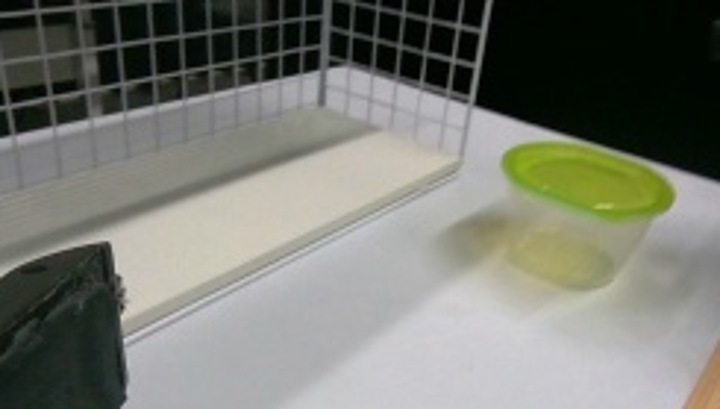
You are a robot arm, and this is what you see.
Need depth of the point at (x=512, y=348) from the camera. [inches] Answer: The camera is 13.1 in from the point at (x=512, y=348).
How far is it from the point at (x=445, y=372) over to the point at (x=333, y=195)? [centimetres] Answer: approx 17.0 cm
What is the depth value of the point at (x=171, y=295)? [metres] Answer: Approximately 0.325 m.
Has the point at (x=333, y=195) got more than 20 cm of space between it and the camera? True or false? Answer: True.
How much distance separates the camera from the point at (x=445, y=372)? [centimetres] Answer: 31.0 cm.
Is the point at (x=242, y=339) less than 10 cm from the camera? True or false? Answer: False.
